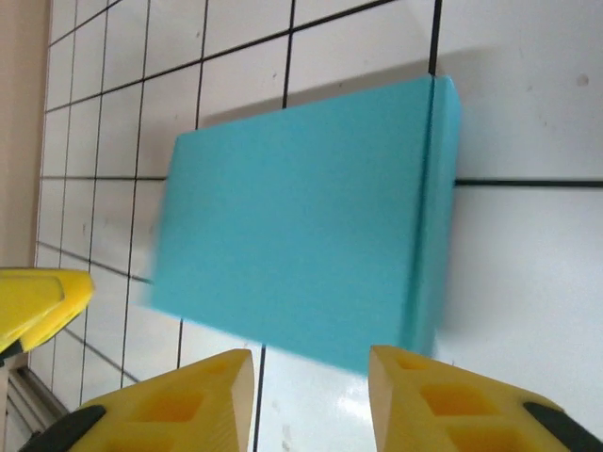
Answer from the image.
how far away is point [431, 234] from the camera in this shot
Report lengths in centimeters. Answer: 15.5 centimeters
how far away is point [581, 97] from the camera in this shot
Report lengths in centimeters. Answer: 14.7 centimeters
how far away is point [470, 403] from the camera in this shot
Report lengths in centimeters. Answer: 6.8 centimeters
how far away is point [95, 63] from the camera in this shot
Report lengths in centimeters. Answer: 45.1 centimeters
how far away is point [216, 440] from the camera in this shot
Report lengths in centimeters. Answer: 6.2 centimeters
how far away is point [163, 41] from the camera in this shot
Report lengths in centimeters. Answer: 35.2 centimeters
